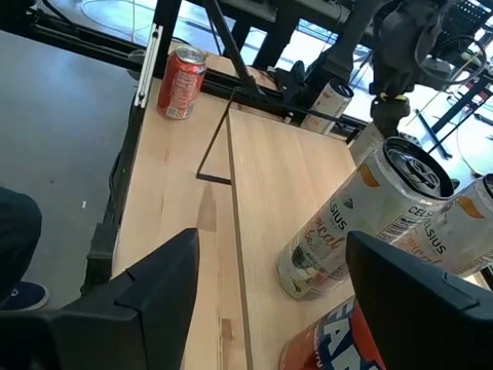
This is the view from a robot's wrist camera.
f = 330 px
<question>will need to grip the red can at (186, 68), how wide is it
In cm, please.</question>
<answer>I'd say 6.2 cm.</answer>
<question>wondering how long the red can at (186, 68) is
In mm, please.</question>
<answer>That's around 126 mm.</answer>
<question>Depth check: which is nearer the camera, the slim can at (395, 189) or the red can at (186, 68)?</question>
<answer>The slim can is nearer the lens.</answer>
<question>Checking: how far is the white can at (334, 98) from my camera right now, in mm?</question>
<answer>Looks like 644 mm.</answer>
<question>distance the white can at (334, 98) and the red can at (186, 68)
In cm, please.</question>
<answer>That's roughly 28.6 cm.</answer>
